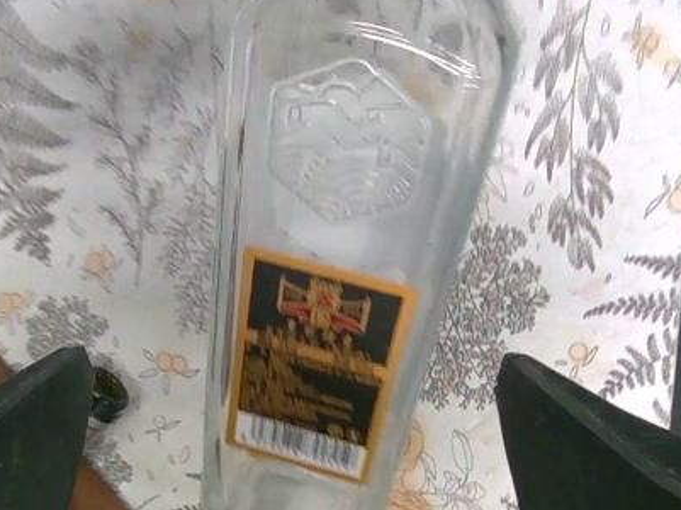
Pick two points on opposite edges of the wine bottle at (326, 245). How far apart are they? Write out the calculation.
Real size ~ 6.1 cm
Edge pixels: (220, 213), (449, 282)
Apparent size = sqrt((449 - 220)**2 + (282 - 213)**2) = 239 px
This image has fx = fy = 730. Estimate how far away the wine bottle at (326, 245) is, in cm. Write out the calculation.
Distance = focal length * real size / apparent size = 730 * 6.1 / 239 = 18.6 cm
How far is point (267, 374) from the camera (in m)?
0.206
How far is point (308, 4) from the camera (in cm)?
16.4
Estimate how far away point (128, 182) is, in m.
0.358
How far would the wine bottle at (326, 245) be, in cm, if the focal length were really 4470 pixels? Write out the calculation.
Distance = focal length * real size / apparent size = 4470 * 6.1 / 239 = 114.1 cm
